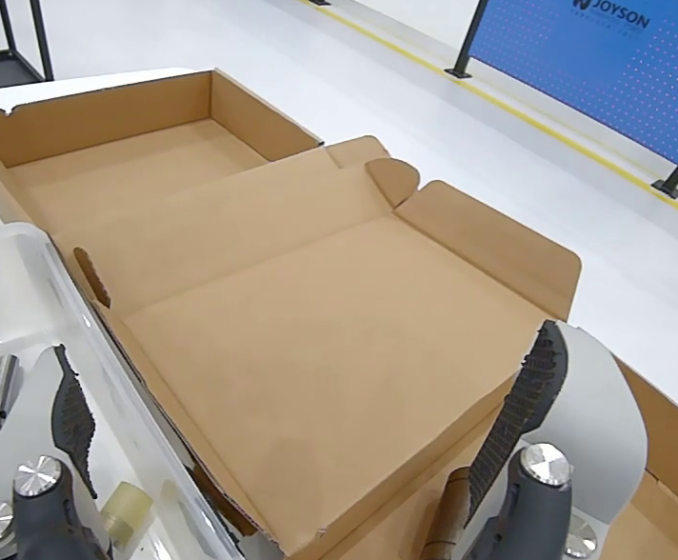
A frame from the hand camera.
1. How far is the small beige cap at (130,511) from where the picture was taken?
0.8 feet
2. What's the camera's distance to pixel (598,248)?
6.7 feet
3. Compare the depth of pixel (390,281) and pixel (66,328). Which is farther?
pixel (390,281)
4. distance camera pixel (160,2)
10.5 feet
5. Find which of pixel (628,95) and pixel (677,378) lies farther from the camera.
pixel (628,95)
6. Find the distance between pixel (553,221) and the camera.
6.9 feet
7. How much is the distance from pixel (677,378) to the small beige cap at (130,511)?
5.9 feet
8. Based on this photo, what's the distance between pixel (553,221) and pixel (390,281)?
6.3 feet
